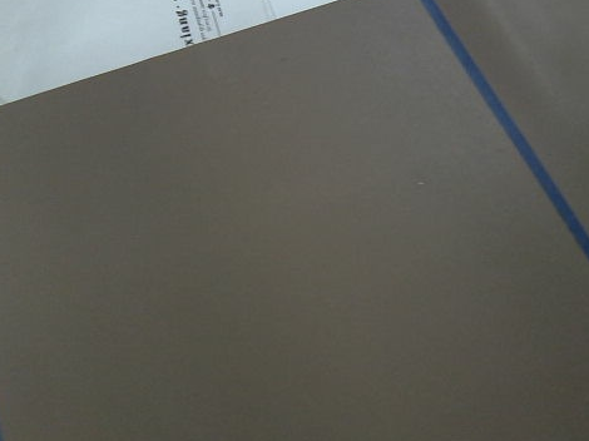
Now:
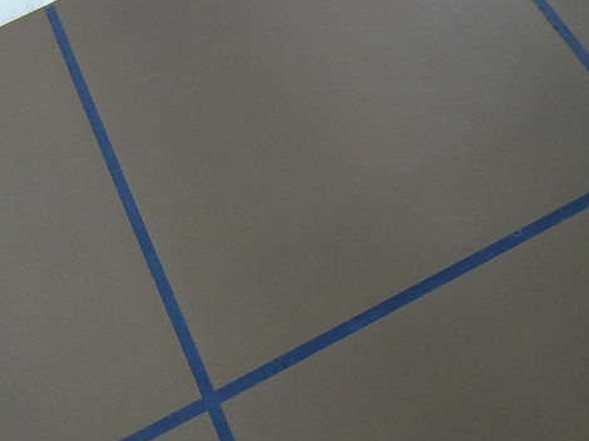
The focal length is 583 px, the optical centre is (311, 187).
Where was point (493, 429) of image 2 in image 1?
out of view
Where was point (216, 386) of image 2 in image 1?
out of view
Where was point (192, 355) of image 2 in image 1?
out of view
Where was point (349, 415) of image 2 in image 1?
out of view
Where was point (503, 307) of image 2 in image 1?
out of view
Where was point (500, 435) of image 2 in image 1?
out of view
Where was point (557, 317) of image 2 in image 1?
out of view
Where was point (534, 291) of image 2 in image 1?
out of view
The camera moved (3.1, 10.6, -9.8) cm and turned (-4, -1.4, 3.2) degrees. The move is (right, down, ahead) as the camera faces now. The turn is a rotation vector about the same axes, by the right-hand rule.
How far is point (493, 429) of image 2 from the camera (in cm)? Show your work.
Match in image 1: out of view, so can't triangulate
Estimated depth ≈ 41.2 cm
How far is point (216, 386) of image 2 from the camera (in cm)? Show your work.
Match in image 1: out of view, so can't triangulate
Estimated depth ≈ 43.7 cm
